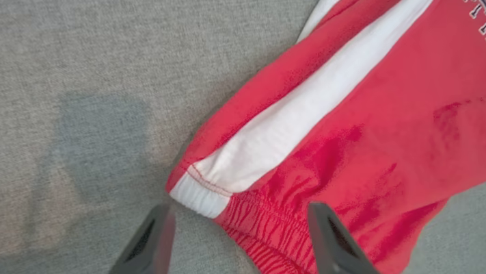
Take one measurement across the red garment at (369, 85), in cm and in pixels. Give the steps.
Physical span ≈ 15.1 cm
Endpoints: (305, 24), (474, 186)
Span in the image = √((474 - 305)² + (186 - 24)²) = 234 px
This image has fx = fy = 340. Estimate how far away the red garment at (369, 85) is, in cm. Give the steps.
Depth = focal length · physical span / span in the image = 340 · 15.1 / 234 = 21.9 cm
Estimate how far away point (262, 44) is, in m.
0.19
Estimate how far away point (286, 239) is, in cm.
16.3
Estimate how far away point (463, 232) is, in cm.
26.3
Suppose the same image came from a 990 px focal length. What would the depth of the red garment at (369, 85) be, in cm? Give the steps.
Depth = focal length · physical span / span in the image = 990 · 15.1 / 234 = 63.9 cm
